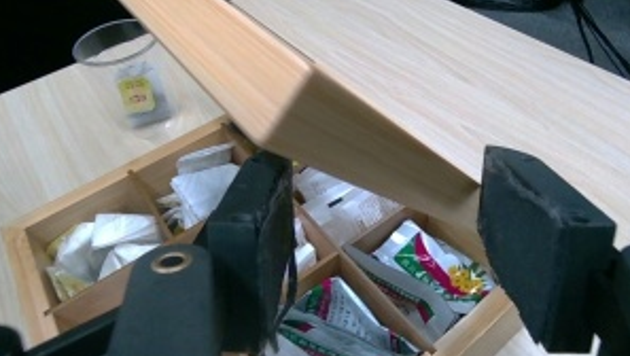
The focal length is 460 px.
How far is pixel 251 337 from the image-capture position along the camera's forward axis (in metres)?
0.073

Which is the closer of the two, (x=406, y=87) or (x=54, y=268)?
(x=54, y=268)

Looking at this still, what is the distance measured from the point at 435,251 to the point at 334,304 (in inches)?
2.70

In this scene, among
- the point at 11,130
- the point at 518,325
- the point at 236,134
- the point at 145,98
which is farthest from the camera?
the point at 11,130

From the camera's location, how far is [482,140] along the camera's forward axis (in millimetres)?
400

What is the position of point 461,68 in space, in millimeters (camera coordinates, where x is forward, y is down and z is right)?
(471, -115, 155)

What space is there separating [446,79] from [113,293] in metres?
0.354

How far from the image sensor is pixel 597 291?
0.215 feet

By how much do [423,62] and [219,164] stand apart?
0.267m

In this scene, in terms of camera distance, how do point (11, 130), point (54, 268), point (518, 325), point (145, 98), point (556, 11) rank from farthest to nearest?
point (556, 11) > point (11, 130) > point (145, 98) > point (54, 268) > point (518, 325)

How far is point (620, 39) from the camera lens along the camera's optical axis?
1.499 metres

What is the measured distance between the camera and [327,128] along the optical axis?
67 millimetres

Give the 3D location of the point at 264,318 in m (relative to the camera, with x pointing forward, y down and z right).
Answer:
(0.073, 0.021, -0.008)

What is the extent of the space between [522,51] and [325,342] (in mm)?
402

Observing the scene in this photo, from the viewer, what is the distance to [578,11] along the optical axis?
1.597 m

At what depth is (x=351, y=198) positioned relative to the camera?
293 millimetres

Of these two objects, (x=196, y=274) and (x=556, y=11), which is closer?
(x=196, y=274)

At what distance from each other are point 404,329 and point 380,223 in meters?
0.062

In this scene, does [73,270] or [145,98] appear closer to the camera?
[73,270]

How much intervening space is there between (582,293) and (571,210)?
1.3 centimetres

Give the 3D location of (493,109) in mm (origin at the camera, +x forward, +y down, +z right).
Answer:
(426, -66, 170)

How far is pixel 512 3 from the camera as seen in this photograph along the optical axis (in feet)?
5.472

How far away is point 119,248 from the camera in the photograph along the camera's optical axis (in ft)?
0.976
